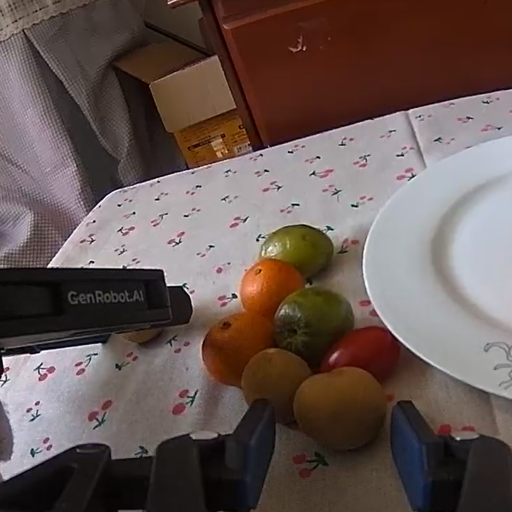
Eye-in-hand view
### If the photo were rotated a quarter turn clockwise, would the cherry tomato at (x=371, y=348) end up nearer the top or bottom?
bottom

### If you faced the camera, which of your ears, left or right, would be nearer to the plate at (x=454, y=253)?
left

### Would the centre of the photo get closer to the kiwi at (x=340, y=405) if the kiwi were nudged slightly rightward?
no

